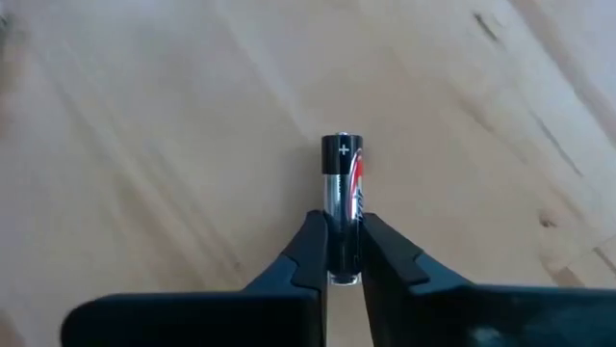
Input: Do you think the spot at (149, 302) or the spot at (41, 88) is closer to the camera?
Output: spot at (149, 302)
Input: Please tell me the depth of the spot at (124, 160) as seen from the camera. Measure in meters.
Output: 0.117
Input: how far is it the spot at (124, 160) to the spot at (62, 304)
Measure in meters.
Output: 0.060
